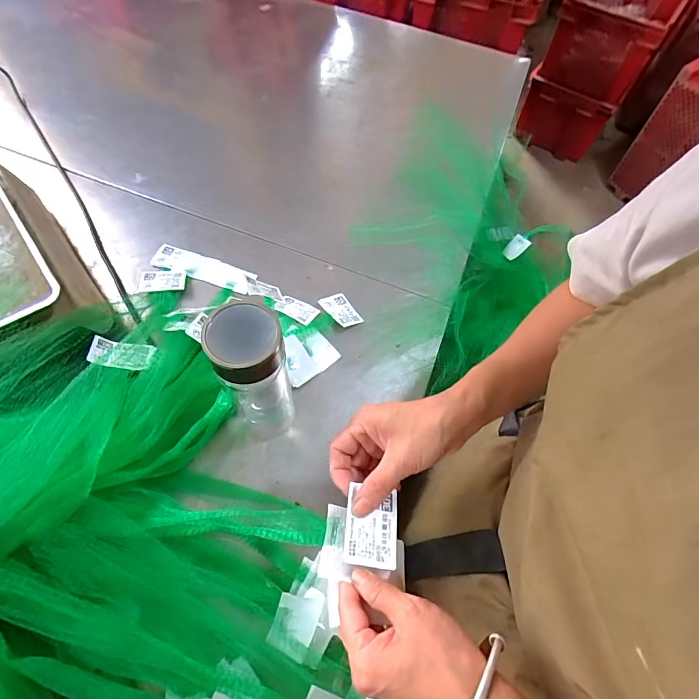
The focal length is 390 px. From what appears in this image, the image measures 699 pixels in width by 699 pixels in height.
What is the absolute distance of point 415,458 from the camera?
0.30 m

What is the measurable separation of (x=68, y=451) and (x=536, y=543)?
1.267ft

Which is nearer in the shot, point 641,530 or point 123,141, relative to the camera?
point 641,530

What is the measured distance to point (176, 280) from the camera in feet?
1.84

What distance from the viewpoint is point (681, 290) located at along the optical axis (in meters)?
0.20

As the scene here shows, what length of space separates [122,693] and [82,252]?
55.1cm

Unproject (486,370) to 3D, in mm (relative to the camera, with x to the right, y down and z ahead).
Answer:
(114, 17, 326)

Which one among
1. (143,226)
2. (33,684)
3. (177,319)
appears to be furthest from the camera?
(143,226)

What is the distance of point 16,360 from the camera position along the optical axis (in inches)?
14.66

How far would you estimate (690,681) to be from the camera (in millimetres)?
158

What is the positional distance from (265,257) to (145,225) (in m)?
0.21

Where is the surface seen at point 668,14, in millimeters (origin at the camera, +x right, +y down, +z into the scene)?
(1355, -1422, 1667)

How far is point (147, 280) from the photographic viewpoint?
562 mm

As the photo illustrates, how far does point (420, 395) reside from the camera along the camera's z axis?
0.53 m

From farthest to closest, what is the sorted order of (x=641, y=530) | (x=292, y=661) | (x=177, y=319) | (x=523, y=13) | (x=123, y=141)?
(x=523, y=13) → (x=123, y=141) → (x=177, y=319) → (x=292, y=661) → (x=641, y=530)

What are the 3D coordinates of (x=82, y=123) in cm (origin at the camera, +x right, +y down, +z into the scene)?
(-50.0, -42.3, 73.2)

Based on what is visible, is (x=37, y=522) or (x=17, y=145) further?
(x=17, y=145)

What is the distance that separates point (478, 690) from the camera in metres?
0.22

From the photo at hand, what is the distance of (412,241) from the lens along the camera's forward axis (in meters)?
0.59

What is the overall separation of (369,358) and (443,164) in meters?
0.52

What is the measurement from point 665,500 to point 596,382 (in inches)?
2.73

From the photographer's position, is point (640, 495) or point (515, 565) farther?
point (515, 565)

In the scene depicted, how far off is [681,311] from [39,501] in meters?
0.47
